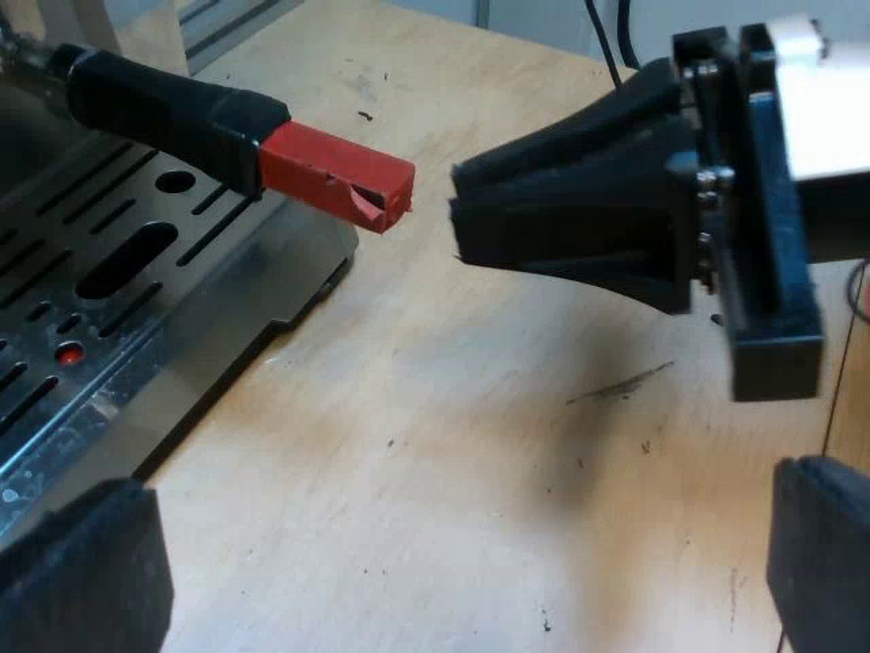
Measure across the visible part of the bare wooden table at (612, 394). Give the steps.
Actual span ~ 25.7 cm
Edge pixels: (294, 332), (821, 435)
Span in the image = sqrt((821 - 294)**2 + (435 - 332)**2) = 537 px
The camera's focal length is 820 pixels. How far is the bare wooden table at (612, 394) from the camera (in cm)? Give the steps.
Distance from the camera = focal length * actual span / span in the image = 820 * 25.7 / 537 = 39.2 cm
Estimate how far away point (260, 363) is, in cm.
40.1
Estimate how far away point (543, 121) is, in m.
0.570
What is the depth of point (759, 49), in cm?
23.5
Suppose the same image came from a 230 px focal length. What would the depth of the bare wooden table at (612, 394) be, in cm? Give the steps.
Distance from the camera = focal length * actual span / span in the image = 230 * 25.7 / 537 = 11.0 cm
